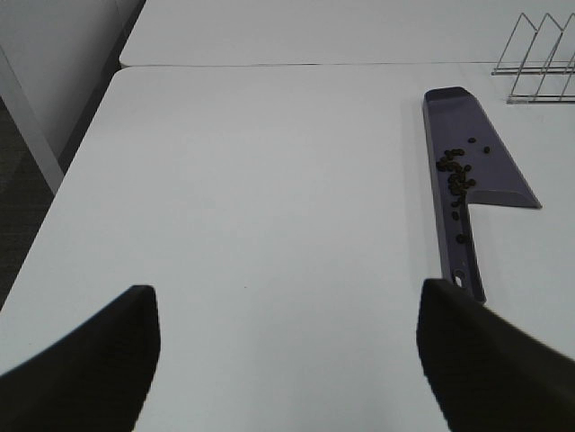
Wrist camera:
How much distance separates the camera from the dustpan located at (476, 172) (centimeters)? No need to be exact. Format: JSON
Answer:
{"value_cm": 52}
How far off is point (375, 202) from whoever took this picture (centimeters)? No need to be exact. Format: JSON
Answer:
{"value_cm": 48}
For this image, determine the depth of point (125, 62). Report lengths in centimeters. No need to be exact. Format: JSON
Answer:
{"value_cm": 66}
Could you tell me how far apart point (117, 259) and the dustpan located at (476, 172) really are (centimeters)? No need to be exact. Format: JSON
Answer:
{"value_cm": 40}
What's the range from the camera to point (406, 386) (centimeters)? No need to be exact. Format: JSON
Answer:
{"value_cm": 35}
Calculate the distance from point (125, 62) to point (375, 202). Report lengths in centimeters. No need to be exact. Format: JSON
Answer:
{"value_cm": 43}
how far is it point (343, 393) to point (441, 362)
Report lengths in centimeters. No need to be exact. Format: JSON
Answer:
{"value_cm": 27}
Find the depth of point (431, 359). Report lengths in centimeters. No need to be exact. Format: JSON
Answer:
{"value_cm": 11}
